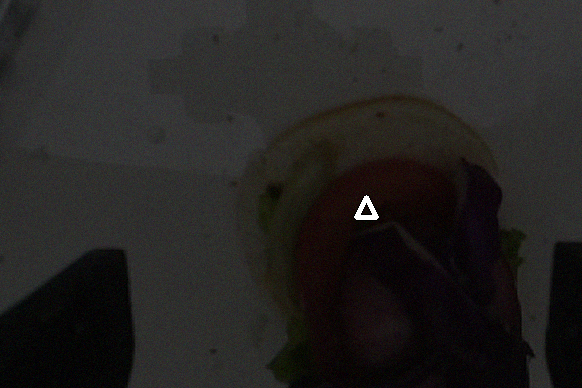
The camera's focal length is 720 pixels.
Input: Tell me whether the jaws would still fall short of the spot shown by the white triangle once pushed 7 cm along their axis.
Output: Yes
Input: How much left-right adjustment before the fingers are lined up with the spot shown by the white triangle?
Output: Right by 0.9 cm
